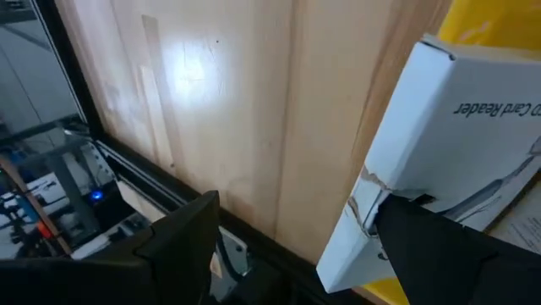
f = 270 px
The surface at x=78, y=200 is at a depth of 112 in.
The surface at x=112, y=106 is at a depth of 15 in.
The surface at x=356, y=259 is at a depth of 5 in.
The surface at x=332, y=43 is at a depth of 6 in.
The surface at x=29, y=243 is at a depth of 113 in.
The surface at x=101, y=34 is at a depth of 12 in.
